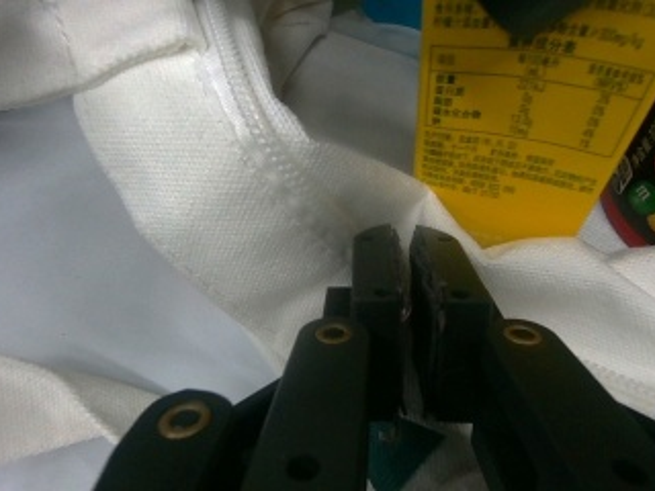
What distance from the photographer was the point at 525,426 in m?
0.05

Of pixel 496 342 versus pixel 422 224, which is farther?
pixel 422 224

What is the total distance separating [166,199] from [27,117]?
12.8 cm

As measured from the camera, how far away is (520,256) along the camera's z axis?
9.3 cm

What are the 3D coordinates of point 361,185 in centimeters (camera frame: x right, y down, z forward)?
(0.7, -1.2, 9.0)

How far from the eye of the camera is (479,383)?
0.222 feet

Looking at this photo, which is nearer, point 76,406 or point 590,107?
point 590,107

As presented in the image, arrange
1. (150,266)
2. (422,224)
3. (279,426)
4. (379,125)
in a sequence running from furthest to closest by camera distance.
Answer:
1. (379,125)
2. (150,266)
3. (422,224)
4. (279,426)

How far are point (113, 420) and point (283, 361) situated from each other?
0.130ft

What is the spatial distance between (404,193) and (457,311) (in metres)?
0.04

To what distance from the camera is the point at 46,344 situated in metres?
0.12

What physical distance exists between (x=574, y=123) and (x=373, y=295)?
5.2 centimetres

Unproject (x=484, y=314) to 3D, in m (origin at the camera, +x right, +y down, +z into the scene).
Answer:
(0.023, 0.010, 0.065)

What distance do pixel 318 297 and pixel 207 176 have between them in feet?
0.11

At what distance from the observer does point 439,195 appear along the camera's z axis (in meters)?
0.10

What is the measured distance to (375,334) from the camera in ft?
0.22

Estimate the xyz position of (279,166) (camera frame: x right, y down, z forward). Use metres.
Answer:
(-0.009, -0.016, 0.089)

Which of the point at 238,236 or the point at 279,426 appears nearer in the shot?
the point at 279,426

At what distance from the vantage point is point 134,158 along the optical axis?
9.2cm

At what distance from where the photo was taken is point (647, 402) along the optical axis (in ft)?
0.27

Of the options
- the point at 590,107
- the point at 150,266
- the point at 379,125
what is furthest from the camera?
the point at 379,125

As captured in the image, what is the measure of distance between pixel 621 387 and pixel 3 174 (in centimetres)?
19.7

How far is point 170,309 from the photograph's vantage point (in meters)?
0.12
